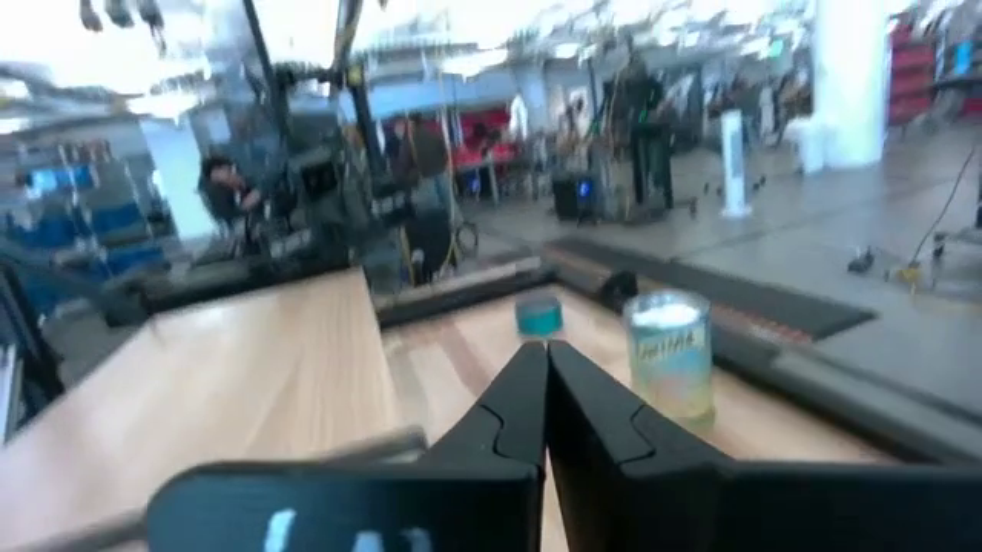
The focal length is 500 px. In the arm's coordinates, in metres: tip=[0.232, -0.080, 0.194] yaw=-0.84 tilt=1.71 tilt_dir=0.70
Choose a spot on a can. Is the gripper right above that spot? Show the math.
Can: at (666, 315)
Going straight down, the gripper lands: below the image
Error right in the image ≈ 0.114 m
Error up in the image ≈ 0.291 m
Image right, in the arm's axes = (cos(yaw), sin(yaw)) = (cos(-0.84), sin(-0.84)) = (0.667, -0.745)
Image up, in the arm's axes = (-sin(yaw), cos(yaw)) = (0.745, 0.667)
Move = error right × image right + error up × image up = 0.114 × (0.667, -0.745) + 0.291 × (0.745, 0.667) = (0.293, 0.109) m
New position = tip + move = (0.232, -0.080) + (0.293, 0.109) = (0.525, 0.029) m
Distance to move = √(0.293² + 0.109²) = 0.313 m
Lined up (within 0.02 m)? 0.313 ≥ 0.02, so no
